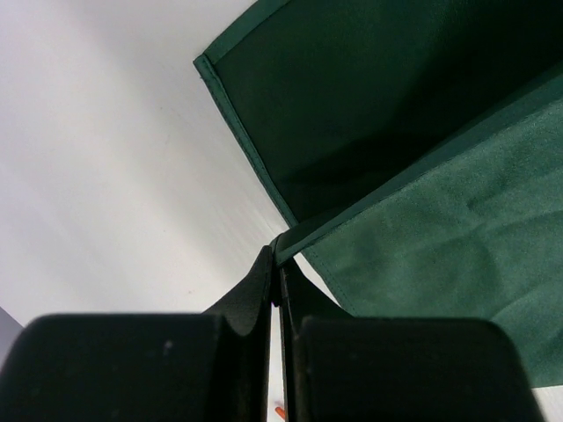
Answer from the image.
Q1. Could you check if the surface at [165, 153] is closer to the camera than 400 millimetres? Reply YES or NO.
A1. YES

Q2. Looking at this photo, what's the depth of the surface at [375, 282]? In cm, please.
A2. about 20.3 centimetres

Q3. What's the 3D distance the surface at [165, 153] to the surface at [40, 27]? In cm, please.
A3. about 9.0 centimetres

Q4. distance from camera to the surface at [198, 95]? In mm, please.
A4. about 177 millimetres

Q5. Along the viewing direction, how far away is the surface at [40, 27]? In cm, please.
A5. about 18.1 centimetres

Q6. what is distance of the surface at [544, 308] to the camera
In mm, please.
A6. about 186 millimetres

